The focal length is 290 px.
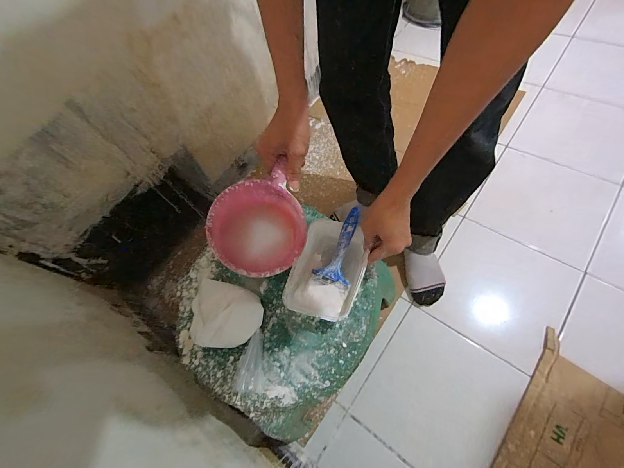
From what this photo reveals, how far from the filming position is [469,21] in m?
0.274

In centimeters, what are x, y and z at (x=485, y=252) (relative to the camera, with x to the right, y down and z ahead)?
(50.1, 5.4, 83.8)

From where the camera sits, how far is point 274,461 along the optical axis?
54.7cm

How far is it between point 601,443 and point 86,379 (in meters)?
1.057

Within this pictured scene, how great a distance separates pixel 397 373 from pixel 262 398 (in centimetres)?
37.2

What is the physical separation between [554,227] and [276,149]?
823 millimetres

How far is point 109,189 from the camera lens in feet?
2.198

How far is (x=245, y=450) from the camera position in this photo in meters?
0.509

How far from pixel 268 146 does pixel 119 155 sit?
43.1 cm

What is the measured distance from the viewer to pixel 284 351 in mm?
497

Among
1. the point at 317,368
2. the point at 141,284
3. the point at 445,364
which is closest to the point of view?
the point at 317,368

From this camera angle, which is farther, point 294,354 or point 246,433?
point 246,433

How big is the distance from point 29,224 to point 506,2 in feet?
2.679

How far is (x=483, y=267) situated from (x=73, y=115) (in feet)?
3.364

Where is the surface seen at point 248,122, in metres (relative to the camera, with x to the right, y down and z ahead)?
(-0.199, -0.347, 0.908)

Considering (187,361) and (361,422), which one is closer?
(187,361)

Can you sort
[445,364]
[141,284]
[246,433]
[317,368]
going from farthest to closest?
1. [141,284]
2. [445,364]
3. [246,433]
4. [317,368]

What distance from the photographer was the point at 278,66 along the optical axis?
39.5cm

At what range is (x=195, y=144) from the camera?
2.635 ft

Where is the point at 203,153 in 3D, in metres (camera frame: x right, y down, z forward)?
(-0.312, -0.231, 0.835)

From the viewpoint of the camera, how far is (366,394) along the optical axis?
0.682 metres

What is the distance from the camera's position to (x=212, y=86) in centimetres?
76.6

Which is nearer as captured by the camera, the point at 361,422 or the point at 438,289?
the point at 361,422
